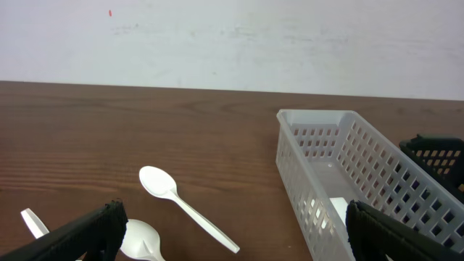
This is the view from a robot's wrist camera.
Query: Sideways, where's the spoon near 158,183 compared to the fingertips? Answer in m.
Result: Around 0.100 m left.
Query: Would you say the white basket near 338,160 is less than 0.8 m from the gripper's fingertips?
Result: yes
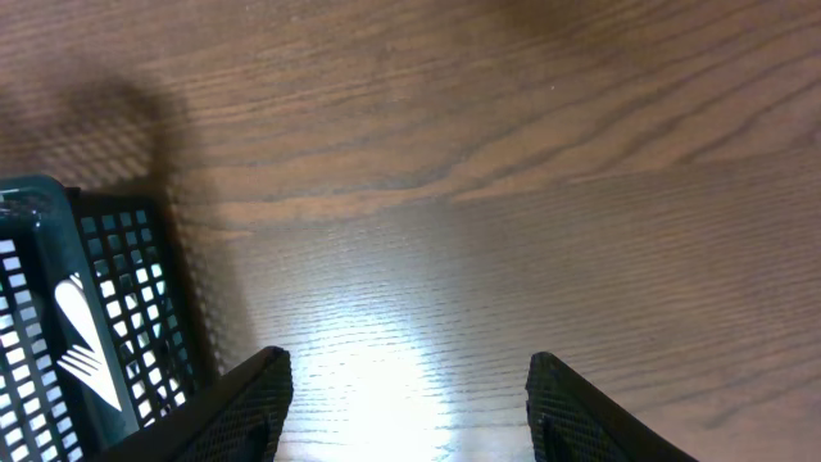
Query: Sideways, where's the black basket near 107,257 compared to the fingertips? Answer in m.
Result: Around 0.171 m left.
